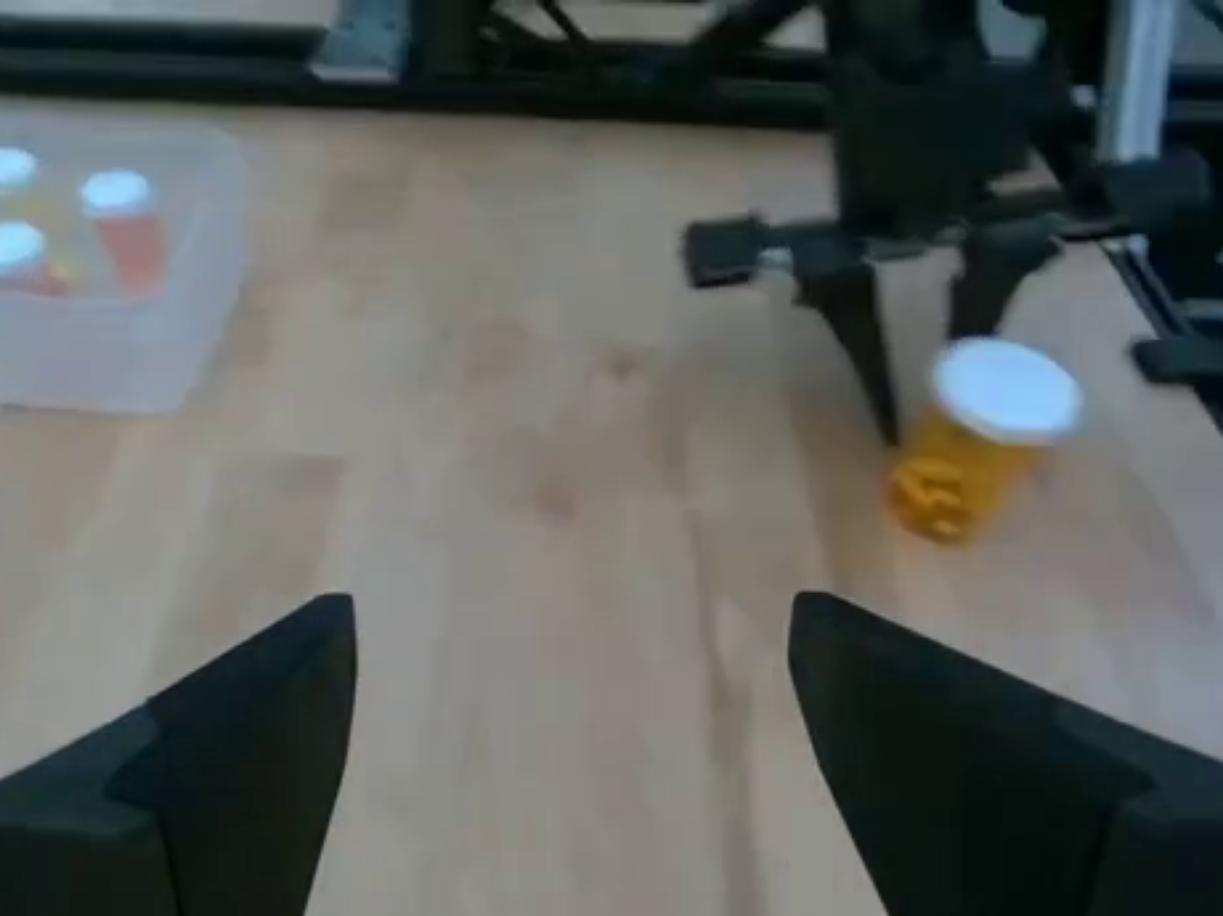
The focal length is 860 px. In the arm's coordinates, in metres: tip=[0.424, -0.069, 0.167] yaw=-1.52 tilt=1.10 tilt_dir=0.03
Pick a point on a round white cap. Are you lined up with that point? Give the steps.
Round white cap: pixel (1, 171)
Where the gripper would land, going straight down: below the image
Error right in the image: about -0.222 m
Error up in the image: about 0.290 m
Image right, in the arm's axes = (cos(yaw), sin(yaw)) = (cos(-1.52), sin(-1.52)) = (0.051, -0.999)
Image up, in the arm's axes = (-sin(yaw), cos(yaw)) = (0.999, 0.051)
Move = error right * image right + error up * image up = -0.222 * (0.051, -0.999) + 0.290 * (0.999, 0.051) = (0.278, 0.237) m
Target = tip + move = (0.424, -0.069) + (0.278, 0.237) = (0.702, 0.168) m
Length of the move = sqrt(0.278^2 + 0.237^2) = 0.365 m
Lined up (within 0.02 m)? 0.365 >= 0.02, so no
